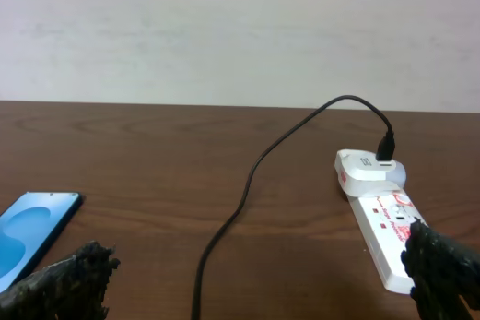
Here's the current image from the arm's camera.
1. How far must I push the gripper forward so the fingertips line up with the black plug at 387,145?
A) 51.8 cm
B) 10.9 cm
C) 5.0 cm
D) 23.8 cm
D
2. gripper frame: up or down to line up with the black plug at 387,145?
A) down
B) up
A
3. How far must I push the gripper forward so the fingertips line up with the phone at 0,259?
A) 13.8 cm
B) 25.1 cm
A
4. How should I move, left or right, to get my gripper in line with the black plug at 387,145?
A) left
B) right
B
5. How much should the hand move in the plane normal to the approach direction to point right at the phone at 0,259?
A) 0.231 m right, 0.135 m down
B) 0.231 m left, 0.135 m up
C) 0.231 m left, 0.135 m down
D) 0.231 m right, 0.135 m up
C
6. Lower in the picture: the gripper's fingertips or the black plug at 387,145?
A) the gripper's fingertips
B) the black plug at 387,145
A
